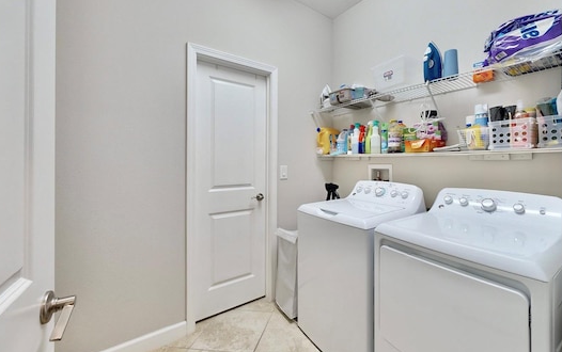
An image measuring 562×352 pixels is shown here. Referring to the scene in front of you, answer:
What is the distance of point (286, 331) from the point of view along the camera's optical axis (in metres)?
1.84

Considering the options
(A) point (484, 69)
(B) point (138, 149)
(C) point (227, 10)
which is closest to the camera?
(A) point (484, 69)

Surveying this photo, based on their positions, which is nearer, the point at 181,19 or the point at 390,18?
the point at 181,19

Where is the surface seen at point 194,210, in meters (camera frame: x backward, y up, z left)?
(-1.81, -0.25, 0.63)

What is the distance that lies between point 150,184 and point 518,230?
1974 millimetres

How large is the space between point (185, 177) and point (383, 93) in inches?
62.9

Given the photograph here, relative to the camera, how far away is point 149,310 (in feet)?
5.35

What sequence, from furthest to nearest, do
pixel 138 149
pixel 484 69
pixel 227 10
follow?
pixel 227 10 > pixel 138 149 > pixel 484 69

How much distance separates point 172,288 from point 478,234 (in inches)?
70.3

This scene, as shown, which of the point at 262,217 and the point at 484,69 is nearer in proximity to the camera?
the point at 484,69

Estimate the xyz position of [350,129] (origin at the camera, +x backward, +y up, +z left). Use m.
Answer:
(-2.19, 0.43, -0.63)

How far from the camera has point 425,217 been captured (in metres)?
1.37

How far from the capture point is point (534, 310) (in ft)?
2.60

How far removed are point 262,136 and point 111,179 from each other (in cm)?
117

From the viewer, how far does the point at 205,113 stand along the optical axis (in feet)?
6.15

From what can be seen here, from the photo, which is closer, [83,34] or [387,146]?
[83,34]

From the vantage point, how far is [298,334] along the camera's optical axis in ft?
5.95

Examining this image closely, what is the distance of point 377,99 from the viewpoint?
195 centimetres

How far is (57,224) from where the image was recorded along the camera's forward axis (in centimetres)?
130

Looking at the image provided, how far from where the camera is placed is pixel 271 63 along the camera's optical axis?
209 cm

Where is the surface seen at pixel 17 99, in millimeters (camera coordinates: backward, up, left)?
(-408, 133, 454)

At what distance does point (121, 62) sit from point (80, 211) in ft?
3.00

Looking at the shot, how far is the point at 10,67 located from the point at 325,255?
1.51 metres
